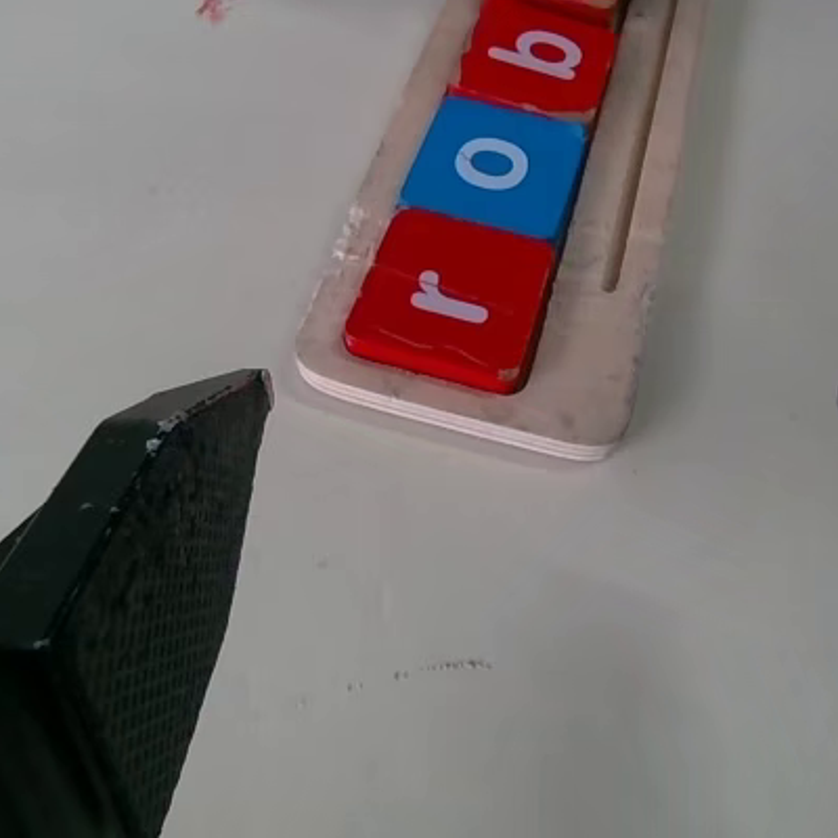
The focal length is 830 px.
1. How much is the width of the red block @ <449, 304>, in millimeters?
roughly 31 mm
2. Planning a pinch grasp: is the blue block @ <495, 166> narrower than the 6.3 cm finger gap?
Yes
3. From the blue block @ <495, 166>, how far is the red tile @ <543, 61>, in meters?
Estimated: 0.031 m.
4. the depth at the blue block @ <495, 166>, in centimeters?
Somewhere near 15.9 cm.
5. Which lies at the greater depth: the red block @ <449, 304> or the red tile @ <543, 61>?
The red tile is the more distant one.
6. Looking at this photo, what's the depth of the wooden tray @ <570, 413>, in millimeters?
The camera is 140 mm from the wooden tray @ <570, 413>.
